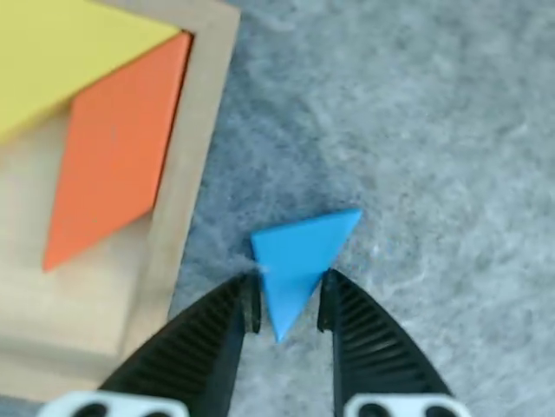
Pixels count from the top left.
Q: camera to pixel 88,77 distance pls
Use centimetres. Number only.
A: 10.1
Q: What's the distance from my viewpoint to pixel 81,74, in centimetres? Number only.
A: 10.0
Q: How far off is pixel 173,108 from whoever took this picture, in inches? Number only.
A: 4.1
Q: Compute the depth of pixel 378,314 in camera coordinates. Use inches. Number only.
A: 4.0
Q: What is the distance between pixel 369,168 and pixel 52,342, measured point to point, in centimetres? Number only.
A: 10.8
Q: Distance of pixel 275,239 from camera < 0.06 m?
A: No
